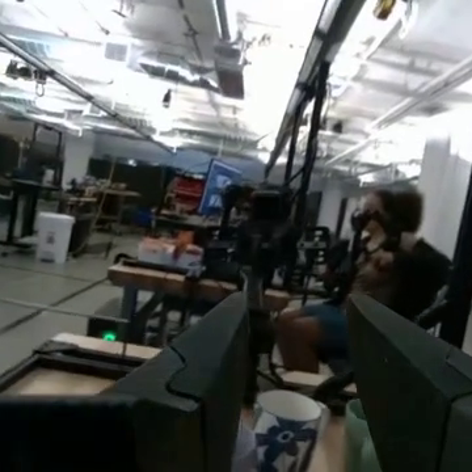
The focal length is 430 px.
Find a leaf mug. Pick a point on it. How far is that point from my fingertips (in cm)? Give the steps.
Where the fingertips would meet: at (304, 313), depth ≈ 11.0 cm
Leaf mug: at (283, 426), depth ≈ 49.9 cm
Forward = object depth − fingertip depth = 49.9 − 11.0 = 38.9 cm
Right of the fingertips ≈ 1.2 cm
Down from the fingertips ≈ 20.1 cm
Total distance = √(forward² + right² + down²) = √(38.9² + 1.2² + 20.1²) = 43.8 cm
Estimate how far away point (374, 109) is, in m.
4.609
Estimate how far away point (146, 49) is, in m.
4.448
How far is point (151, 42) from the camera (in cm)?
433.9
